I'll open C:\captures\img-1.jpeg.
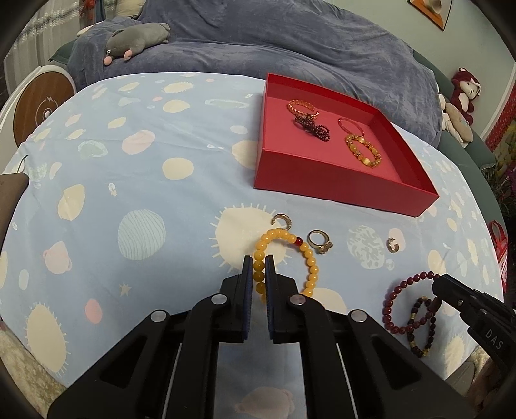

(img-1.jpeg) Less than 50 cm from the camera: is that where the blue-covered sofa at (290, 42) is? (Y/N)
N
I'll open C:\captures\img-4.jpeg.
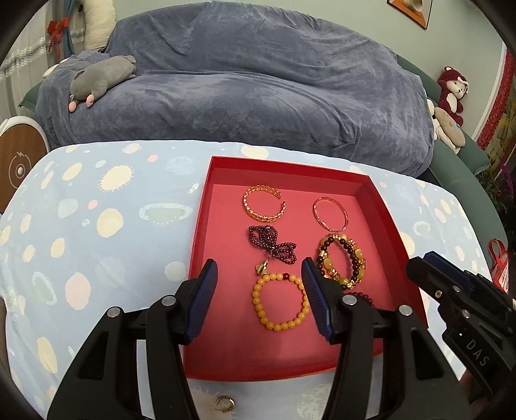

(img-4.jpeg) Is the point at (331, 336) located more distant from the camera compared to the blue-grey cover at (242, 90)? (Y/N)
N
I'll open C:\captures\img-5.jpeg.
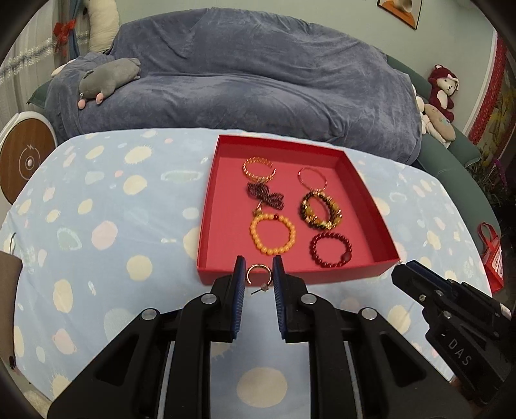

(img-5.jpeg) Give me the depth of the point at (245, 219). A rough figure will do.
27 cm
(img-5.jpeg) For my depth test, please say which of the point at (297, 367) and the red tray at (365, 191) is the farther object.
the red tray at (365, 191)
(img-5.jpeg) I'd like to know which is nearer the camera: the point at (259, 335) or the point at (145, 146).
the point at (259, 335)
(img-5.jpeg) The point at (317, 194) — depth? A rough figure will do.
31 cm
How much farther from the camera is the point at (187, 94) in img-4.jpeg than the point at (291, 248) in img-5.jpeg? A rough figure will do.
40 cm
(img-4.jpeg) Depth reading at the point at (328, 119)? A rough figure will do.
72 cm
